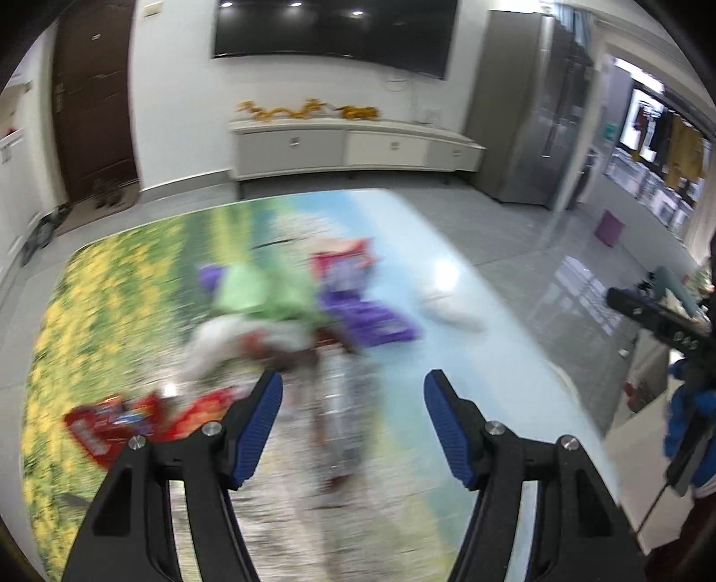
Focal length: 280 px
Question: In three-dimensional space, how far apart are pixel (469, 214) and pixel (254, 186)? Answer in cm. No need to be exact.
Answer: The distance of pixel (469, 214) from pixel (254, 186) is about 135 cm.

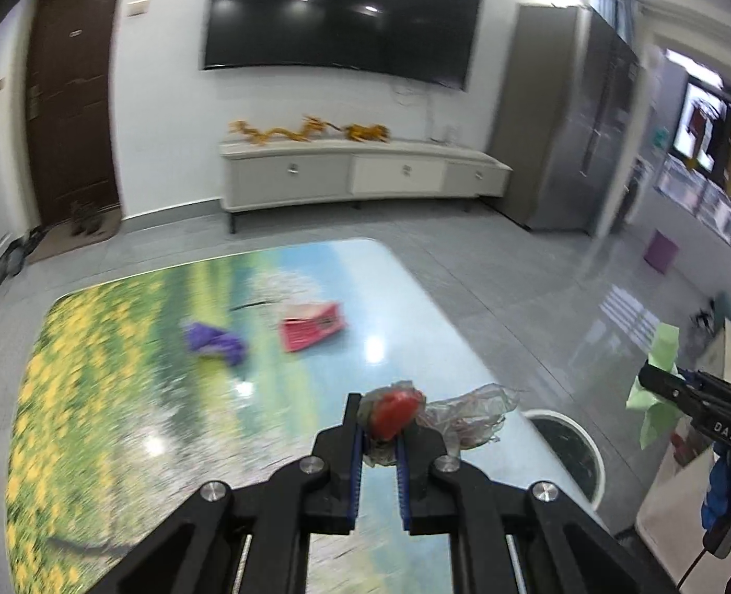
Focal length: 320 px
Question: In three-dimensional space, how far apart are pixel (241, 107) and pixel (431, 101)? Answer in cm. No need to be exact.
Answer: The distance of pixel (241, 107) from pixel (431, 101) is about 115 cm.

